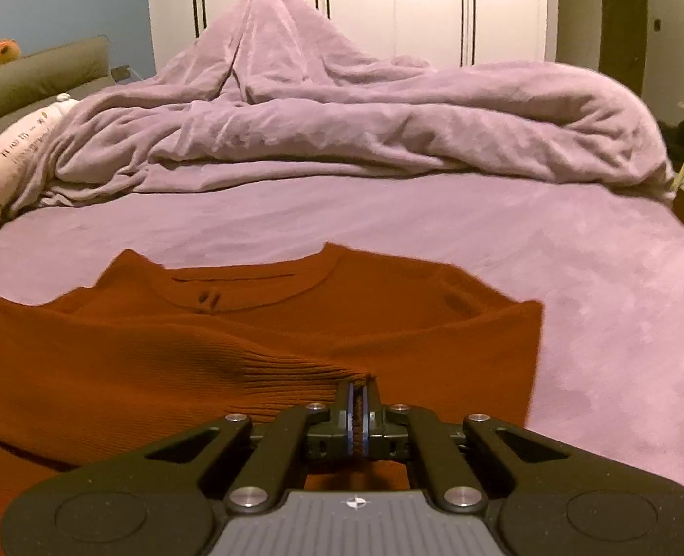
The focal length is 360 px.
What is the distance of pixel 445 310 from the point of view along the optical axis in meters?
0.254

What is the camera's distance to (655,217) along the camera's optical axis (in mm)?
386

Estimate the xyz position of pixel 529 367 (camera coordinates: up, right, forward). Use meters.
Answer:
(-0.052, 0.112, 0.191)

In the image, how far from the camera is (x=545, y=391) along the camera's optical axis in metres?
0.197

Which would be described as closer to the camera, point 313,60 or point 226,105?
point 226,105

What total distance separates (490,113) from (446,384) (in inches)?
18.52

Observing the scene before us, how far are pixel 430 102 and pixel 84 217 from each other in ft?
2.065

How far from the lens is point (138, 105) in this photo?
68.2 centimetres

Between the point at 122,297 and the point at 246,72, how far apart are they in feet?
2.321

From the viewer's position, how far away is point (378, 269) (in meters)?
0.296

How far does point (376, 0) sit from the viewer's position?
5.183 ft

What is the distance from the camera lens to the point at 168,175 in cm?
58.2

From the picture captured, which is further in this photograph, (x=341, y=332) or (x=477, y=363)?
(x=341, y=332)

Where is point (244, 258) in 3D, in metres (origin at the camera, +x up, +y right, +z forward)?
(0.019, -0.096, 0.351)

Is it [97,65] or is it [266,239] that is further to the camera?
[97,65]

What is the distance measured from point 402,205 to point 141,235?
33.9cm

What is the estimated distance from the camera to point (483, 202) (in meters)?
0.415

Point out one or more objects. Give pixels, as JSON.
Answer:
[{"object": "ribbed cuff", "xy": [303, 370]}]
